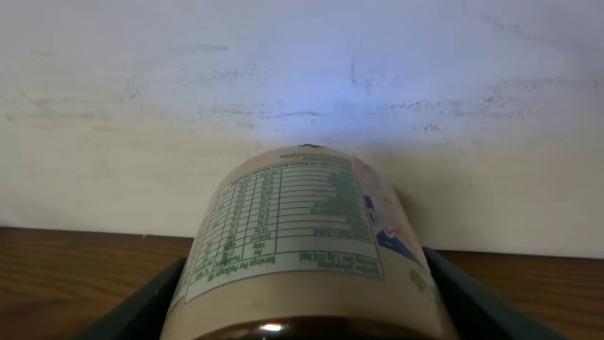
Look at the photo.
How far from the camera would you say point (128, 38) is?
Maybe 16.2cm.

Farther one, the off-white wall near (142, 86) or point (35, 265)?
Point (35, 265) is further away.

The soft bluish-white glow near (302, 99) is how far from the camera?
Its depth is about 17.3cm.

